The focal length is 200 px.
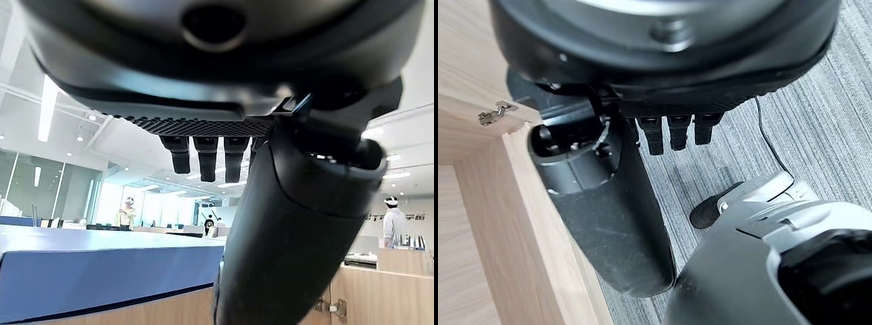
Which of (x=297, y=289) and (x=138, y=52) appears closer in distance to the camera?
(x=138, y=52)

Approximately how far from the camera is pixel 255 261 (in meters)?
0.066

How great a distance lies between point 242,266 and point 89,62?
73 millimetres

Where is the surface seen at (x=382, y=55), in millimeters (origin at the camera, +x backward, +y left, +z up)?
(-45, -34, 25)

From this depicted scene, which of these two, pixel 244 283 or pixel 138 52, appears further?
pixel 244 283

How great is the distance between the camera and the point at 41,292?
0.111m

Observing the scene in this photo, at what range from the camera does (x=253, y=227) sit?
0.064 m

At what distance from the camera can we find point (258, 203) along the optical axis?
62 mm

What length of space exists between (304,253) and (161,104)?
0.200 ft

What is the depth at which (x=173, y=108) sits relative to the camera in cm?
6.3

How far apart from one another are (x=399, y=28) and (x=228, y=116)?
0.043 meters

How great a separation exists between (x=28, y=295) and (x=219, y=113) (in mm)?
140

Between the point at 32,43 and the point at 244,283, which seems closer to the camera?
the point at 32,43

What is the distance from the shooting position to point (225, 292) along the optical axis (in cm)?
7.9

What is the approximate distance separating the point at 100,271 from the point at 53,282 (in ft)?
0.085

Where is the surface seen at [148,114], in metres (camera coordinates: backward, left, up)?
(-0.068, 0.026, 0.019)

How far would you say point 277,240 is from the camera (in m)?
0.060

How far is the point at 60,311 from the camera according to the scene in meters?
0.116

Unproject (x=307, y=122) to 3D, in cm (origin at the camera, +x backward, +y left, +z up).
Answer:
(-5.4, -2.1, 1.2)

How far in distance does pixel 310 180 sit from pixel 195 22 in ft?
0.142

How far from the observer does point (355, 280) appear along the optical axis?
21.51 inches
